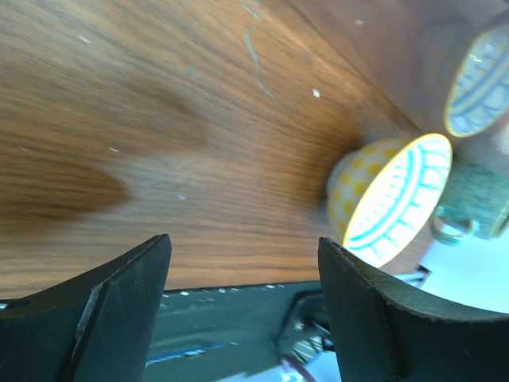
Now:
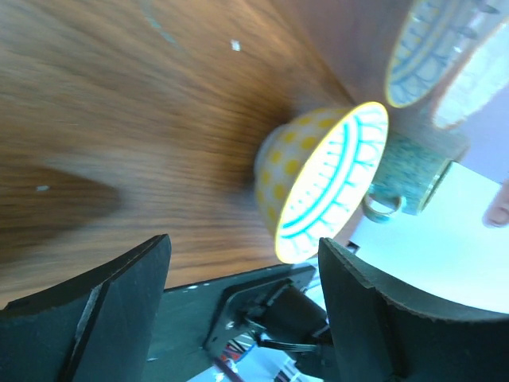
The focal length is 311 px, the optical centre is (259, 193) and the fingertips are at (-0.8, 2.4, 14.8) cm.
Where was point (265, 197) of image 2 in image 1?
[336, 212]
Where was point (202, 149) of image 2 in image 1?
[286, 171]
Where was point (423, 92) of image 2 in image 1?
[488, 122]
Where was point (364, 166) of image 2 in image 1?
[429, 189]
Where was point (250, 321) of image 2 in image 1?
[318, 325]
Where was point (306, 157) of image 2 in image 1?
[371, 181]
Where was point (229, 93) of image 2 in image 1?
[309, 128]
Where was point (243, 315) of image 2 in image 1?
[311, 319]
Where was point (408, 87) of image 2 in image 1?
[472, 118]
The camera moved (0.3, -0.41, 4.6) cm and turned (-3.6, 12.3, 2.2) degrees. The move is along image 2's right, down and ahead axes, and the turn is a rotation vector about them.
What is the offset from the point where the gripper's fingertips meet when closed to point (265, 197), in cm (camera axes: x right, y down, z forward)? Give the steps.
In image 1: (336, 212)
Lens distortion: small
Corrected for the turn = (336, 212) rotated by (3.6, -12.3, -2.2) degrees = (268, 190)
Disparity in y = 190 - 197 = -7 px, too small to triangulate
Estimated depth: about 19.3 cm
Right of the camera = (x - centre x) * depth / focal length = (265 - 259) * 19.3 / 311 = 0.4 cm
Down from the camera = (y - centre y) * depth / focal length = (197 - 193) * 19.3 / 311 = 0.2 cm
From the fingertips = (right, down, depth) - fingertips = (0.4, 0.2, 19.3) - (-0.8, 2.4, 14.8) = (1.2, -2.2, 4.5) cm
Would the fingertips close on that exact spot? no
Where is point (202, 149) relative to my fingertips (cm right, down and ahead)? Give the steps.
In image 1: (286, 171)
Lens distortion: small
Corrected for the turn = (286, 171) rotated by (3.6, -12.3, -2.2) degrees = (218, 151)
Disparity in x = 218 - 202 = 16 px
Pixels from centre = 218 - 259 = -41 px
Depth = (focal length * move right - pixels from centre * move ahead) / disparity = (311 * 0.3 - (-41) * 4.6) / 16 = (93.3 - (-188.6)) / 16 = 281.9 / 16 = 17.6 cm
Right of the camera = (x - centre x) * depth / focal length = (202 - 259) * 17.6 / 311 = -3.2 cm
Down from the camera = (y - centre y) * depth / focal length = (149 - 193) * 17.6 / 311 = -2.5 cm
From the fingertips = (right, down, depth) - fingertips = (-3.2, -2.5, 17.6) - (-0.8, 2.4, 14.8) = (-2.4, -4.9, 2.8) cm
Would the fingertips close on that exact spot? no
